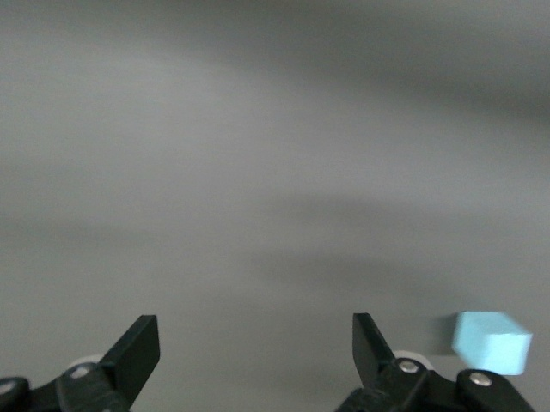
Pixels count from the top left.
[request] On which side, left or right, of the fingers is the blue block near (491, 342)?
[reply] Right.
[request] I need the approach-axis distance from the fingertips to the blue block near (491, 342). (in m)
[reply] 0.255 m.
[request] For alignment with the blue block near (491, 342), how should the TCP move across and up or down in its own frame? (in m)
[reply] Right by 0.289 m; down by 0.134 m.
